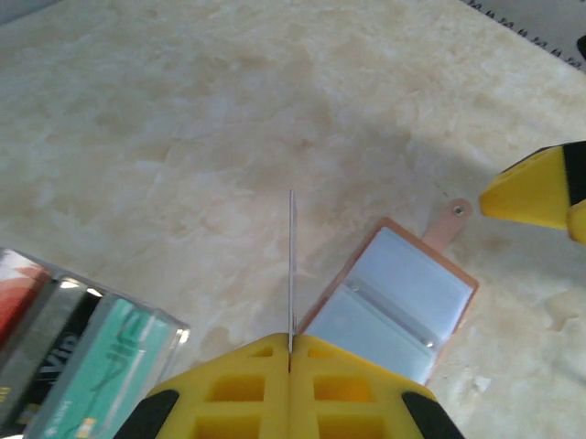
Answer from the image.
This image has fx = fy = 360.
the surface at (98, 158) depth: 13.3 in.
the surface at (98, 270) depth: 11.5 in.
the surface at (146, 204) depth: 12.7 in.
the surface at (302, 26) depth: 18.2 in.
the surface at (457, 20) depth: 20.1 in.
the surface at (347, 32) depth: 18.4 in.
